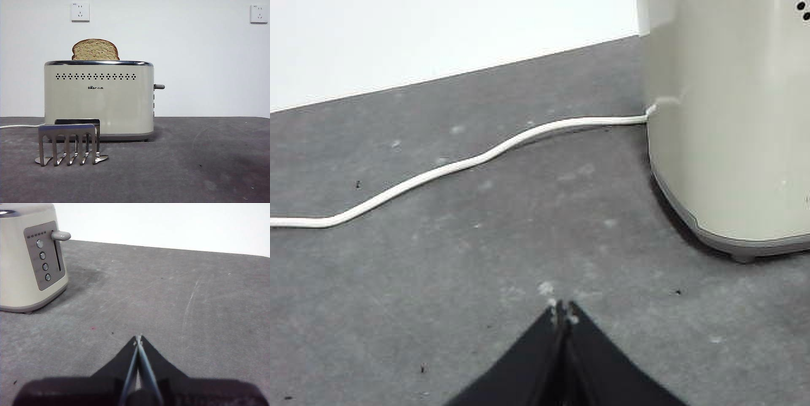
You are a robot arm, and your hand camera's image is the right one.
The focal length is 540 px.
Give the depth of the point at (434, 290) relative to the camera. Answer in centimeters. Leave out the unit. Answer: 34.8
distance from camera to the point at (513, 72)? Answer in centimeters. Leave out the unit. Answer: 70.8
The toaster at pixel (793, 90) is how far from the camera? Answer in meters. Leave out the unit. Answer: 0.243
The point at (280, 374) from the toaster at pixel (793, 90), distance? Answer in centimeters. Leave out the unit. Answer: 30.5
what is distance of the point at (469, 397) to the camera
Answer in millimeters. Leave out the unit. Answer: 87
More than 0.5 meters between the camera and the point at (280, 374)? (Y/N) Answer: N
